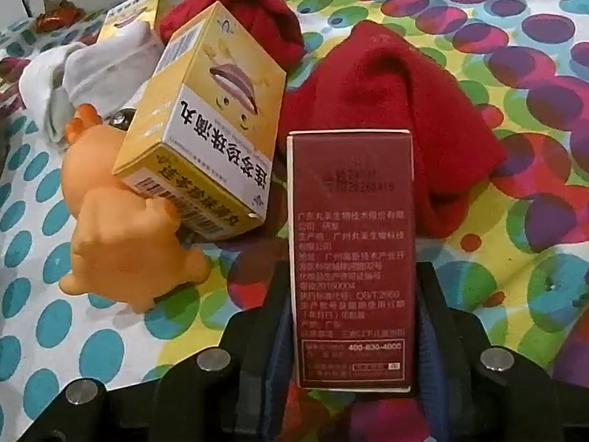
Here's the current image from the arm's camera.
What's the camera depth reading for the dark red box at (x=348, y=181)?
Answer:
9.8cm
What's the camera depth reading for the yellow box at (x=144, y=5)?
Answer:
28.3cm
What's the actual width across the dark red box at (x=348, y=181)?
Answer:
2.7cm
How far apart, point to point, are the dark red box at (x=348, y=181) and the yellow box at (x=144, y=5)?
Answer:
26.7cm
